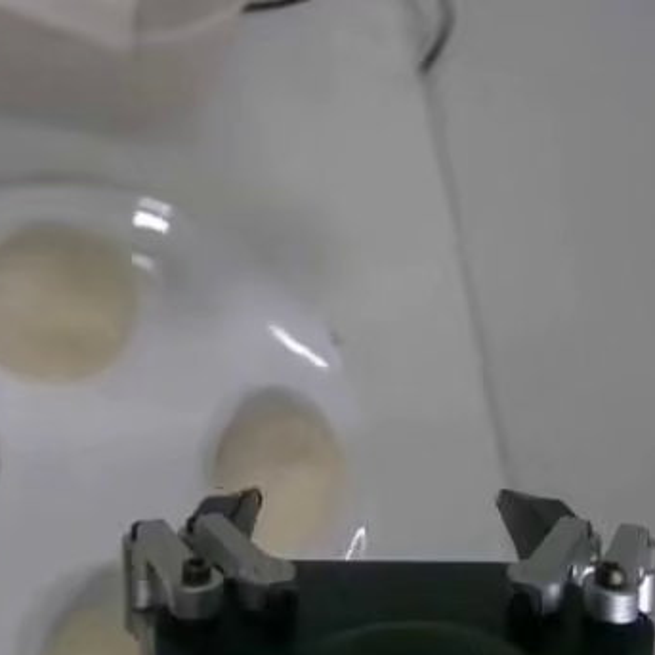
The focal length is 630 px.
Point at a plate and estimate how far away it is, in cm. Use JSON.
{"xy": [176, 382], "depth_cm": 35.4}
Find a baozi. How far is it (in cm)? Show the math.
Location: (279, 453)
Opposite edges: (233, 417), (331, 523)
Span in the image = sqrt((331 - 233)**2 + (523 - 417)**2) = 144 px
True span ~ 9.1 cm
Depth = focal length * true span / span in the image = 630 * 9.1 / 144 = 39.8 cm
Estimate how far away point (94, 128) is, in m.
0.358
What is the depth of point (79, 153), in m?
0.349
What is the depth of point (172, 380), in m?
0.353
